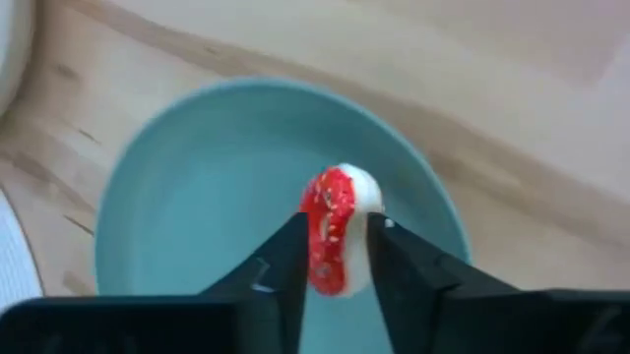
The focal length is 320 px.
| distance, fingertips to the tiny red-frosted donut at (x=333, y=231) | 7 millimeters |
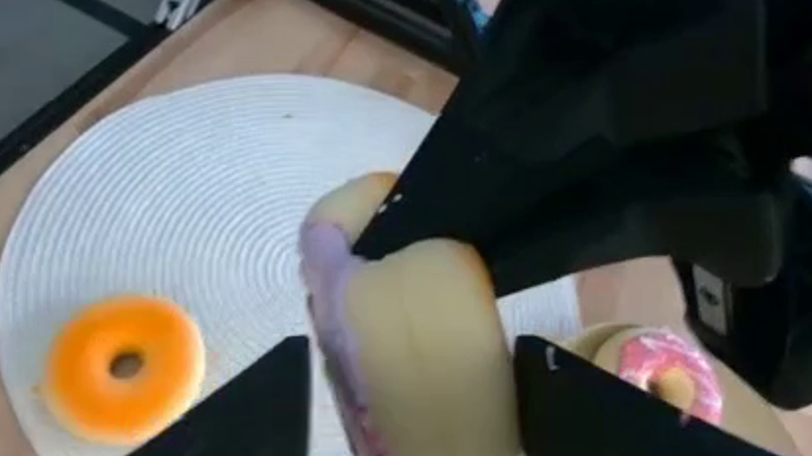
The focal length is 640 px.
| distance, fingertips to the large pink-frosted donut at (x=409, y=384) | 7 millimeters |
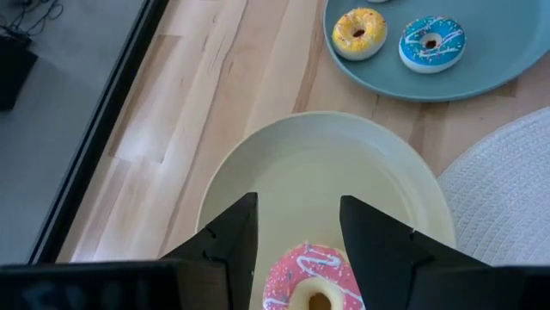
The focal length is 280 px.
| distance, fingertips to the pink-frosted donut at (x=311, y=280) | 104 millimeters |
